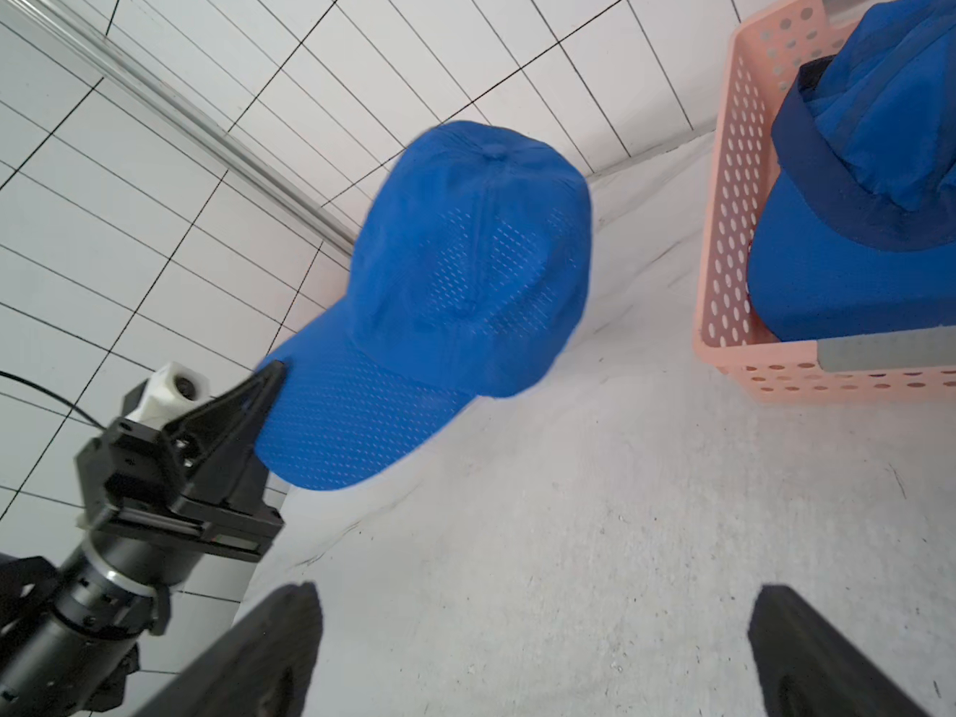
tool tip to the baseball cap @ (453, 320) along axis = 15 cm
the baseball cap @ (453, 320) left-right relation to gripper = left
